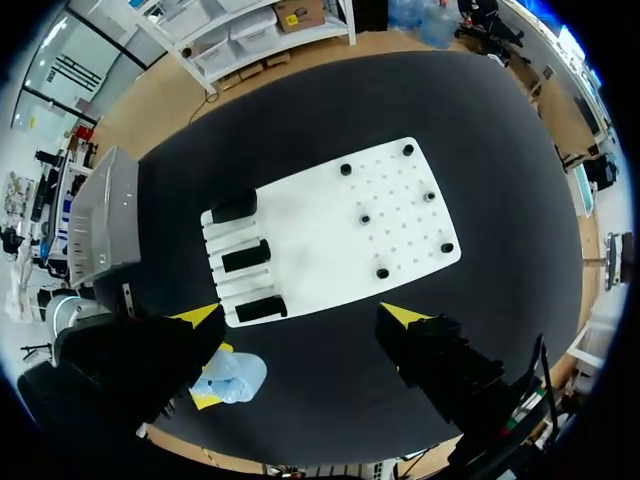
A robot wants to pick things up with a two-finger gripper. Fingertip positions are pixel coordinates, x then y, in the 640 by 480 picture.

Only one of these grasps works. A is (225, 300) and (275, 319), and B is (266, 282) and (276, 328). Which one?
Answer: B

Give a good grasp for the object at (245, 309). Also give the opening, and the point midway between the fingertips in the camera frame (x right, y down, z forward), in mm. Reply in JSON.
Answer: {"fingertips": [[261, 288], [272, 323]], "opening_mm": 42, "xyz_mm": [-46, 82, 224]}

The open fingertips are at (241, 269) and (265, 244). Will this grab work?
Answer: No

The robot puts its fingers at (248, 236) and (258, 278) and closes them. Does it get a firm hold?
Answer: Yes

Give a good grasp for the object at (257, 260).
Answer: [[248, 239], [258, 275]]

